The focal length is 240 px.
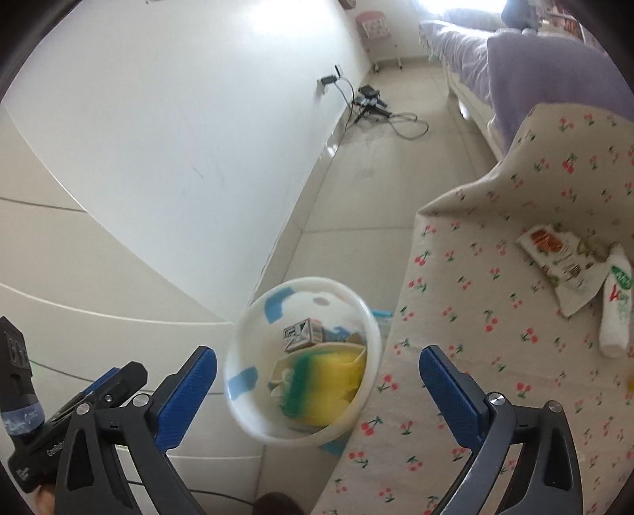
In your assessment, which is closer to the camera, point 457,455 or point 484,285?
point 457,455

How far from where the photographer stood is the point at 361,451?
0.507ft

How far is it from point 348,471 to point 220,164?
61.5 cm

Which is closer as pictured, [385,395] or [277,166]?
[385,395]

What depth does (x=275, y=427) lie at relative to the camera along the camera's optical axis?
0.237 meters

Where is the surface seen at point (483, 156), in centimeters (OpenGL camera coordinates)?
(63.0, 47.0, -69.0)

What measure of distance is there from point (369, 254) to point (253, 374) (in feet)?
1.546

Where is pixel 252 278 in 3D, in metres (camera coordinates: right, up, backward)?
(-0.178, 0.001, -0.636)

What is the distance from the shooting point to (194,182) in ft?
1.479

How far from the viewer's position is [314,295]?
30.0cm

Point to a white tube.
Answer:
[616,305]

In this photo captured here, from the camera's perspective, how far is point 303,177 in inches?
32.55

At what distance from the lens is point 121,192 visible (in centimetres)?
30.7

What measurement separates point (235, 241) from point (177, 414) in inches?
21.85

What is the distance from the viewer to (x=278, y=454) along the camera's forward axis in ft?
1.498

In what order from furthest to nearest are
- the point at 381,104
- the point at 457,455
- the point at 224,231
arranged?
the point at 381,104, the point at 224,231, the point at 457,455

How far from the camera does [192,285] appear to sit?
46.8cm

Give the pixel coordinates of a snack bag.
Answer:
[559,262]

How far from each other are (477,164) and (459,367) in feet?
2.808
